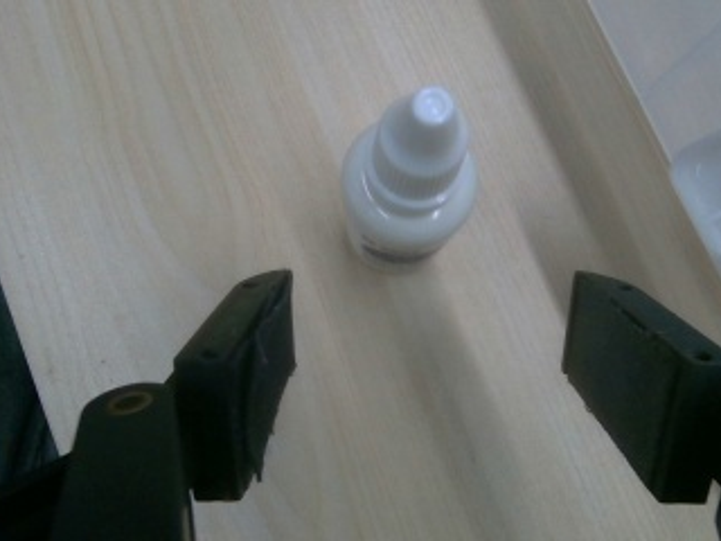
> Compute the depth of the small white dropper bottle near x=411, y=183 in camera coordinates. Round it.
10 centimeters
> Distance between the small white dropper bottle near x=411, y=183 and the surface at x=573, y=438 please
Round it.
10 centimeters
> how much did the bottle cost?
can't tell from a photo
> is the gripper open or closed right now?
it's open
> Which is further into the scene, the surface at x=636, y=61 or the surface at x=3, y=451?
the surface at x=3, y=451
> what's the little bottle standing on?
it's standing on a light wood-grain surface.
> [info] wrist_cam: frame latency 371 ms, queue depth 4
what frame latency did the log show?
the log showed a frame latency of 371 ms.
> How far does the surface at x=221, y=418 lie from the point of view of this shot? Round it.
7 centimeters
